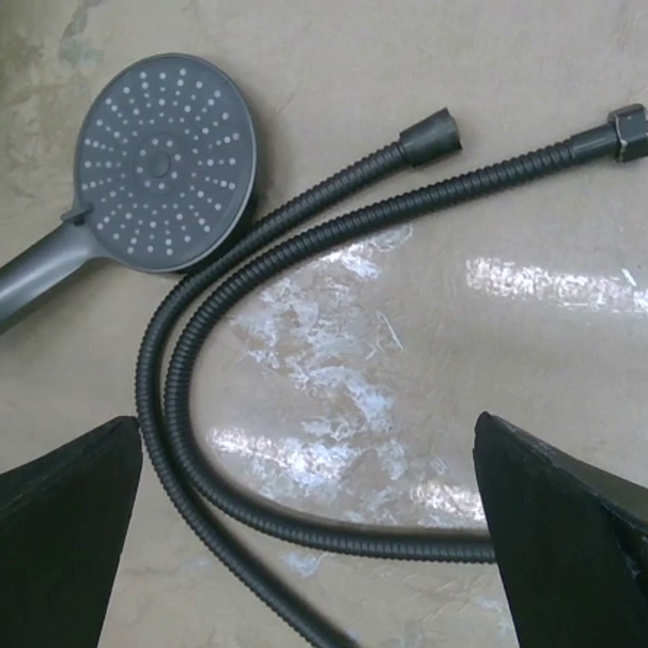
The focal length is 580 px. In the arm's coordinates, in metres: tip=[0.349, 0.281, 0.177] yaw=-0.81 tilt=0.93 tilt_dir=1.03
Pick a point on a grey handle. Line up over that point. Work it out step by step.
Grey handle: at (9, 295)
Where the gripper would land: (412, 396)
Gap right in the picture ≈ -0.228 m
Gap up in the picture ≈ 0.057 m
Picture right, in the arm's axes = (cos(yaw), sin(yaw)) = (cos(-0.81), sin(-0.81)) = (0.689, -0.724)
Picture up, in the arm's axes = (-sin(yaw), cos(yaw)) = (0.724, 0.689)
Move = gap right * picture right + gap up * picture up = -0.228 * (0.689, -0.724) + 0.057 * (0.724, 0.689) = (-0.116, 0.204) m
Target = tip + move = (0.349, 0.281) + (-0.116, 0.204) = (0.233, 0.485) m
Length of the move = sqrt((-0.116)^2 + 0.204^2) = 0.235 m
Lined up already (within 0.02 m)? 0.235 >= 0.02, so no
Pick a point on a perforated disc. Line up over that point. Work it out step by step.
Perforated disc: at (168, 139)
Where the gripper would land: (412, 396)
Gap right in the picture ≈ -0.125 m
Gap up in the picture ≈ 0.138 m
Picture right, in the arm's axes = (cos(yaw), sin(yaw)) = (cos(-0.81), sin(-0.81)) = (0.689, -0.724)
Picture up, in the arm's axes = (-sin(yaw), cos(yaw)) = (0.724, 0.689)
Move = gap right * picture right + gap up * picture up = -0.125 * (0.689, -0.724) + 0.138 * (0.724, 0.689) = (0.014, 0.186) m
Target = tip + move = (0.349, 0.281) + (0.014, 0.186) = (0.363, 0.467) m
Length of the move = sqrt(0.014^2 + 0.186^2) = 0.187 m
Lined up already (within 0.02 m)? 0.187 >= 0.02, so no
